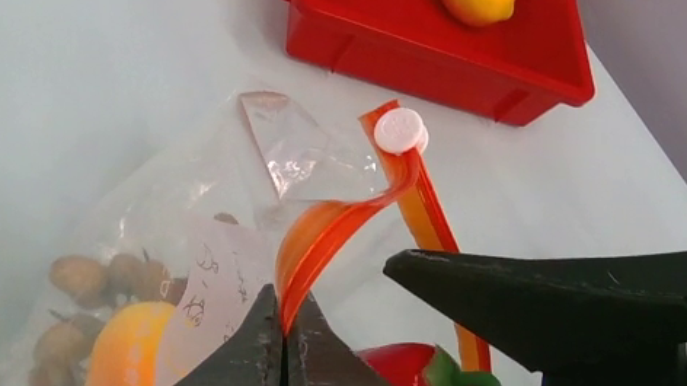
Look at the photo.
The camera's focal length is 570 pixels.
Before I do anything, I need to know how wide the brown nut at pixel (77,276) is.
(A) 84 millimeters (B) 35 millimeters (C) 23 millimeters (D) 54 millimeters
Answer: B
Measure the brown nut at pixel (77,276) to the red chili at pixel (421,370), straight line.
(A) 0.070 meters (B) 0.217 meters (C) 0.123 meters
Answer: B
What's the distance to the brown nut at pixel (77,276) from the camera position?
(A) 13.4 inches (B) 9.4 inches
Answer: A
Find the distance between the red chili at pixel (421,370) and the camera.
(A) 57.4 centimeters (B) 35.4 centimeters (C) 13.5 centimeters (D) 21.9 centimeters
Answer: D
